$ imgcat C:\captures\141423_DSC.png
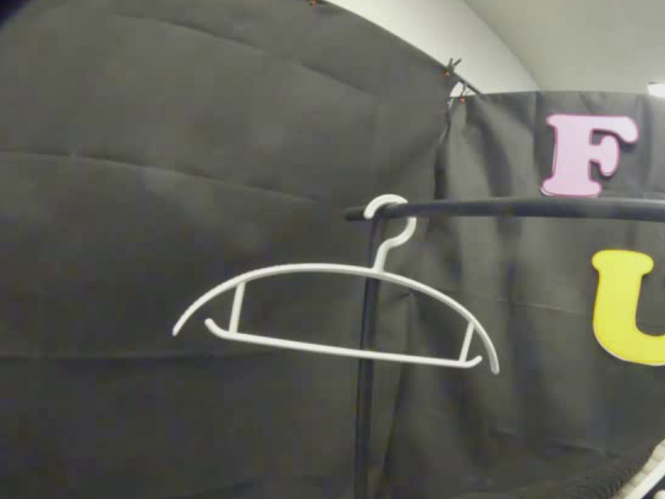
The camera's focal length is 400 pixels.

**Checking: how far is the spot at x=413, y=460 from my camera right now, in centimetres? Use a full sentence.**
Measured from the camera, the spot at x=413, y=460 is 97 centimeters away.

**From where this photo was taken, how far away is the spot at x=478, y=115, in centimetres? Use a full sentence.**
In this image, the depth of the spot at x=478, y=115 is roughly 124 centimeters.

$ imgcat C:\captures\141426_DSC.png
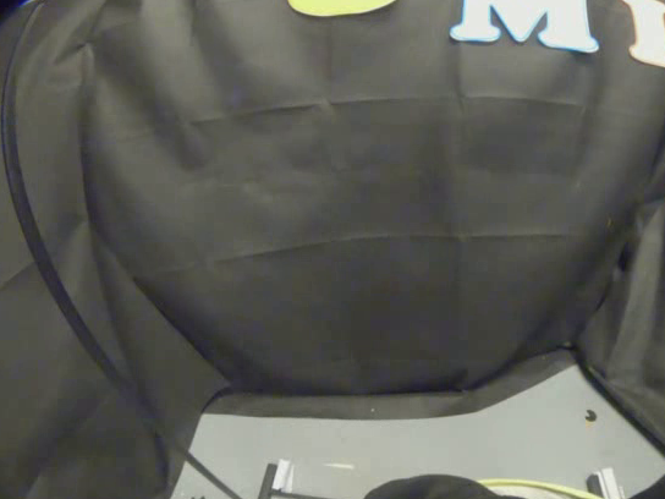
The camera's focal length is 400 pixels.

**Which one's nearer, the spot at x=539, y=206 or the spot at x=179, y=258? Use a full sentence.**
Checking the spot at x=539, y=206 against the spot at x=179, y=258, the one with less depth is the spot at x=539, y=206.

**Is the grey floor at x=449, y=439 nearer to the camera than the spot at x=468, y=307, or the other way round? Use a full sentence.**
Checking the spot at x=468, y=307 against the grey floor at x=449, y=439, the one with less depth is the grey floor at x=449, y=439.

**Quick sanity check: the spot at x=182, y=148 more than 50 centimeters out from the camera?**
Yes

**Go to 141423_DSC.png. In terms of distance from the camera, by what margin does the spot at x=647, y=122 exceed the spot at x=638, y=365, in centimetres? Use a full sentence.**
Subtracting the depth of the spot at x=638, y=365 from that of the spot at x=647, y=122 gives 17 centimeters.

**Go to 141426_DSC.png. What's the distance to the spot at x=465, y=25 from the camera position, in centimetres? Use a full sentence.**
The camera is separated from the spot at x=465, y=25 by 73 centimeters.

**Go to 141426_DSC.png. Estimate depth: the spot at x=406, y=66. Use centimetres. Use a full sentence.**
From the look of it, the spot at x=406, y=66 is 79 centimeters from the camera.

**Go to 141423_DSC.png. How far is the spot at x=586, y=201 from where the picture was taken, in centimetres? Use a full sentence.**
Along the camera's viewing axis, the spot at x=586, y=201 is 26 centimeters out.

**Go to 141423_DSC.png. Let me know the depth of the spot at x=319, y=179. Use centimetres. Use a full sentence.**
From where the picture was taken, the spot at x=319, y=179 is about 100 centimeters away.

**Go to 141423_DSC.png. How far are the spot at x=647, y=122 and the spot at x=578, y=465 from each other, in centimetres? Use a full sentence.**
The actual distance between the spot at x=647, y=122 and the spot at x=578, y=465 is close to 116 centimeters.

